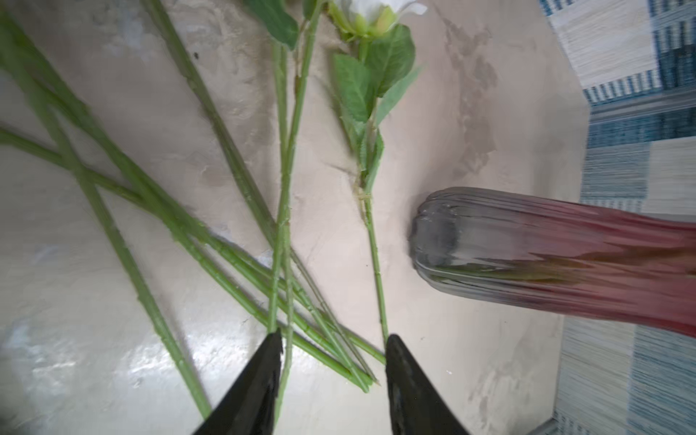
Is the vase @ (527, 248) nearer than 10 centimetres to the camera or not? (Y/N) N
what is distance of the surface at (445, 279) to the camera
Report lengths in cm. about 22.9 centimetres
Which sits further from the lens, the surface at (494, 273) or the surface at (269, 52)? the surface at (494, 273)
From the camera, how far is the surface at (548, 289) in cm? about 17.3 centimetres
